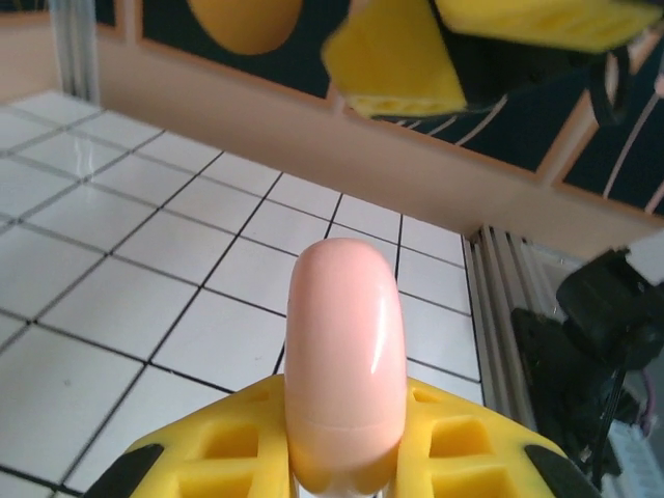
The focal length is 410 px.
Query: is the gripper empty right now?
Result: no, it's holding something
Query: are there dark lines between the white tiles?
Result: yes, dark grid lines
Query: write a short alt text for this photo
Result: a yellow gripper holds a smooth pink rounded object above a white tiled surface.
Query: Compute the depth difference, the point at <627, 221> minus the point at <343, 353>. I need it in cm. Return JSON.
Result: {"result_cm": 59.2}
